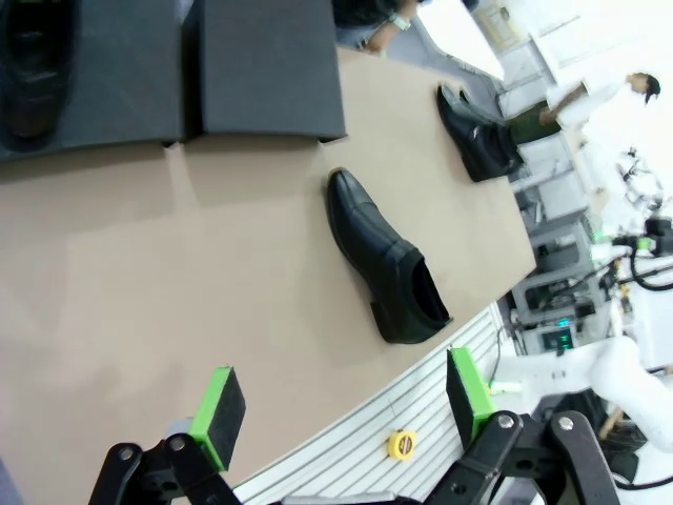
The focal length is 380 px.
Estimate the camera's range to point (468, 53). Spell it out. One hundred twenty-one centimetres
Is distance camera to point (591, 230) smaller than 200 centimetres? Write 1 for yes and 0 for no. 0
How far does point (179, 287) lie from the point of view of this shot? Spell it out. Thirty-eight centimetres
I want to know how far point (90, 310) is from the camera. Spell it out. Thirty-one centimetres
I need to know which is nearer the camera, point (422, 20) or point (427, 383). Point (427, 383)
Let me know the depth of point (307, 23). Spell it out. Forty-six centimetres
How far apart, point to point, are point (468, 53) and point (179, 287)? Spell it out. One hundred thirty centimetres
